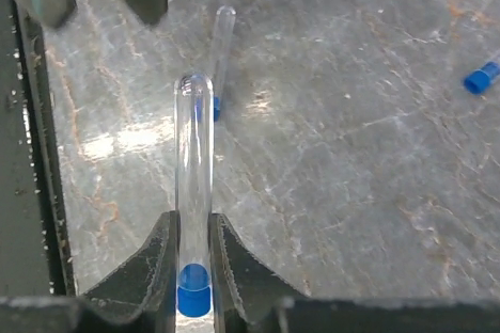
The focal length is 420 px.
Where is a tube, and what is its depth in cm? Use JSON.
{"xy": [197, 189], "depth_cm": 12.9}
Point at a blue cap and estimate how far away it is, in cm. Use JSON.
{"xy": [479, 81], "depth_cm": 25.5}
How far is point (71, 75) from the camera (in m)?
0.330
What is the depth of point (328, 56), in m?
0.287
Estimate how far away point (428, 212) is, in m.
0.263
